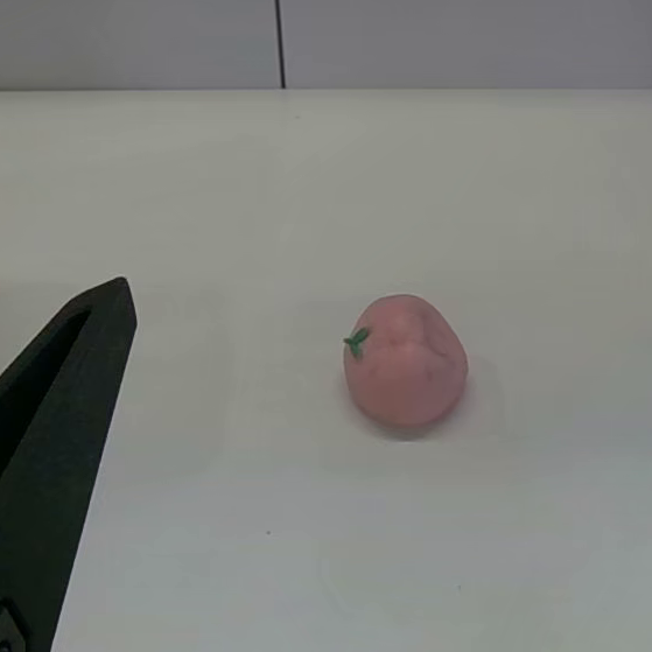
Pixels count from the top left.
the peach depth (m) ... 0.44
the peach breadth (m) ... 0.08
